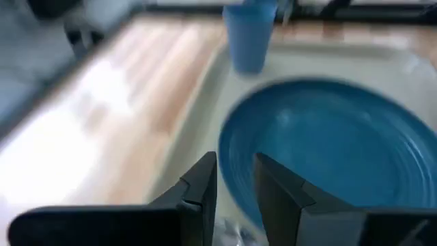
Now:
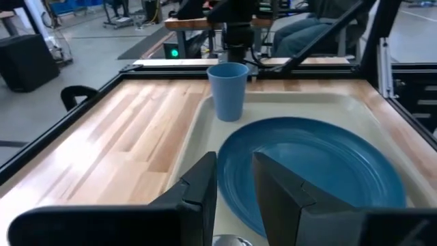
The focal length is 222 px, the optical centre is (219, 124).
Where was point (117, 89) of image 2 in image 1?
[125, 27]
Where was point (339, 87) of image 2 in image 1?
[399, 37]
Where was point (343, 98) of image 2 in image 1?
[402, 54]
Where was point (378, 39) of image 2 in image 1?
out of view
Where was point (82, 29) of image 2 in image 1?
out of view
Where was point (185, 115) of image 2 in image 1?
[197, 64]
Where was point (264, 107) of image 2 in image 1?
[293, 60]
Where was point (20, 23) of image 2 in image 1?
out of view
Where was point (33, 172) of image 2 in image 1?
[34, 121]
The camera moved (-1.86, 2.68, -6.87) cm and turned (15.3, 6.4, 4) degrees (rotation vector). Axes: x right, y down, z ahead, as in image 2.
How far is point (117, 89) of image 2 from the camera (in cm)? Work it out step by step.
In image 1: (125, 27)
Lens distortion: small
Without the rotation = (125, 27) rotated by (-15.3, -6.4, -4) degrees = (98, 96)
Disparity in x = 98 − 117 = -19 px
Pixels from centre = 98 − 219 = -121 px
Depth = (focal length × move right − pixels from centre × move ahead) / disparity = (222 × (-1.86) − (-121) × (-6.87)) / (-19) = (-412.92 − 831.27) / (-19) = -1244.19 / (-19) = 65.5 cm
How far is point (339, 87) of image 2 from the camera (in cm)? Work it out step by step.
In image 1: (399, 37)
Lens distortion: small
Without the rotation = (399, 37) rotated by (-15.3, -6.4, -4) degrees = (348, 94)
Disparity in x = 348 − 339 = 9 px, too small to triangulate
Depth ≈ 57.4 cm
